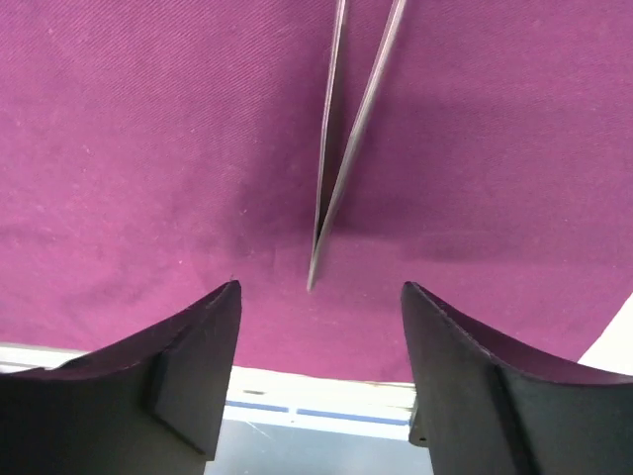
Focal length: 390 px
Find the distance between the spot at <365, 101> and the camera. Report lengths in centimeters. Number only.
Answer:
11.5
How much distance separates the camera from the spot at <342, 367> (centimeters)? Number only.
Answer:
22.3
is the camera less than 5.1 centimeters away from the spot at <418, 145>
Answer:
no
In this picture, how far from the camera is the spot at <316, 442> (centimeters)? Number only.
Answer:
31.5
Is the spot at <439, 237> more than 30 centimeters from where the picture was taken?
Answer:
no
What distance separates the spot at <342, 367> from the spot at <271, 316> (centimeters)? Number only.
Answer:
5.6
